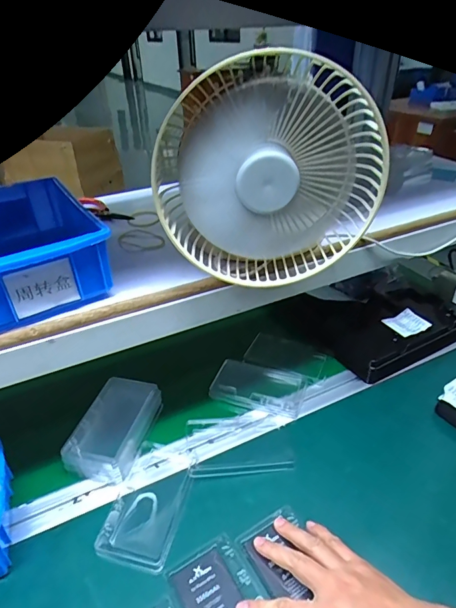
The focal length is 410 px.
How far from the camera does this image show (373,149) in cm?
35.3

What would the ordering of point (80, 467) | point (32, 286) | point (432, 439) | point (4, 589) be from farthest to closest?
point (432, 439) > point (80, 467) > point (4, 589) > point (32, 286)

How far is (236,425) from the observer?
0.54 m

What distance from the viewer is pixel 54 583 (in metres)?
0.39

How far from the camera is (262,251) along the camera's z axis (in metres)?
0.42

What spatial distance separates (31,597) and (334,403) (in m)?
0.41

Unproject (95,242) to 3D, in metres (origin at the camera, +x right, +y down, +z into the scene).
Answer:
(-0.114, -0.053, 0.349)

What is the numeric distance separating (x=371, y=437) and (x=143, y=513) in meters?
0.31

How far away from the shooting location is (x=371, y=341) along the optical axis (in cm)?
66.1

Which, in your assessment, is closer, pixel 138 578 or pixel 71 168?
pixel 138 578

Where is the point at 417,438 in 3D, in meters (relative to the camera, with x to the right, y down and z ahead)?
(0.255, 0.180, 0.545)

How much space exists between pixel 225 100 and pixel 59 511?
463 millimetres

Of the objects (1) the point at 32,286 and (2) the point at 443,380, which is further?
(2) the point at 443,380

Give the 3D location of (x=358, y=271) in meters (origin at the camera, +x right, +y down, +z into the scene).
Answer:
(0.166, -0.041, 0.516)

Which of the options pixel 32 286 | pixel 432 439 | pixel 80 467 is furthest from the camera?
pixel 432 439

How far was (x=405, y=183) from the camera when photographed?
0.59 meters

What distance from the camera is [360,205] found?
15.05 inches

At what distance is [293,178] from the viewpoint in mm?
345

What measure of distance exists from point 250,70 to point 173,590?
0.47 m

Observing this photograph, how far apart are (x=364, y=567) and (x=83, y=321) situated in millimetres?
345

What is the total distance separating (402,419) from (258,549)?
27.9 centimetres

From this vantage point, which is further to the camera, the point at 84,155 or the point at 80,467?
the point at 84,155

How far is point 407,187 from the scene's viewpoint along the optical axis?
0.61 m
